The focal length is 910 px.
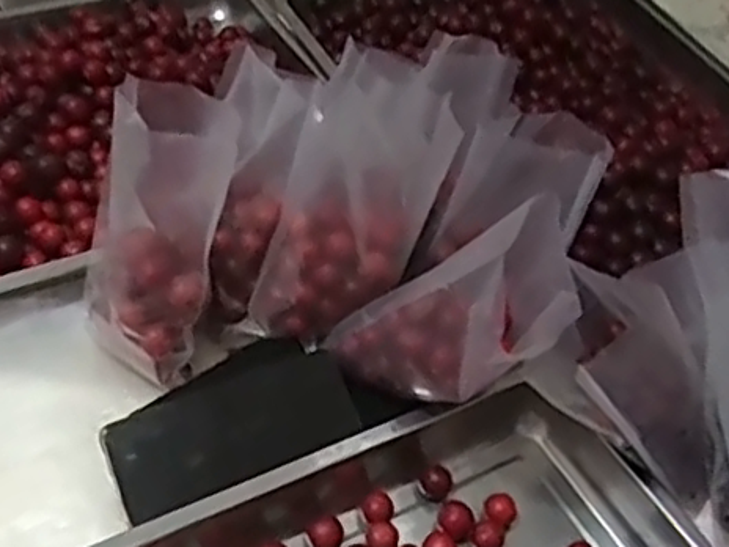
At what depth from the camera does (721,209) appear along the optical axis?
0.70 m

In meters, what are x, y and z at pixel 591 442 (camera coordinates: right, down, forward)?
(0.161, 0.120, 0.645)

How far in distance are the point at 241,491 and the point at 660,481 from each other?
28.3 cm

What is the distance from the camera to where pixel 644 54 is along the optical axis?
1.01m

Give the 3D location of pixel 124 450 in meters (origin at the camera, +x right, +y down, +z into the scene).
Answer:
(-0.158, 0.116, 0.596)

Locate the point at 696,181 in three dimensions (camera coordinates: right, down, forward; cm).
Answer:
(25.5, -7.1, 69.7)

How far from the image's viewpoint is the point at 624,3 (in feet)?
3.37

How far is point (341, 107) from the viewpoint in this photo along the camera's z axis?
0.59 meters

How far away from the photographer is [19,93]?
82.2 centimetres

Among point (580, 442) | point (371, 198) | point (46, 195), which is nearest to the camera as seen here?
point (371, 198)

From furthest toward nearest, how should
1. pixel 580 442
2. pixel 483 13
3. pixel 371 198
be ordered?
1. pixel 483 13
2. pixel 580 442
3. pixel 371 198

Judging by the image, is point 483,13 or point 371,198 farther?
point 483,13

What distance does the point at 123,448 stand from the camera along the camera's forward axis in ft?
1.96

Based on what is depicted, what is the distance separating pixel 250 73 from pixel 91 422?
27.9 cm

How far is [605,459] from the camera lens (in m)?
0.64

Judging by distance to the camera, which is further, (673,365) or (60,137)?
(60,137)

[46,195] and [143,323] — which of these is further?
[46,195]

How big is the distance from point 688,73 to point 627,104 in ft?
0.35

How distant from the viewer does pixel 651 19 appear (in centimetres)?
100.4

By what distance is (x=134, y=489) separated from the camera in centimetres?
58.8

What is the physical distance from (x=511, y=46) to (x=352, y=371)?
0.45 m

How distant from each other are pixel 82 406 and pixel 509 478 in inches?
12.47

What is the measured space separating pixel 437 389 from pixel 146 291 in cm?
21.0
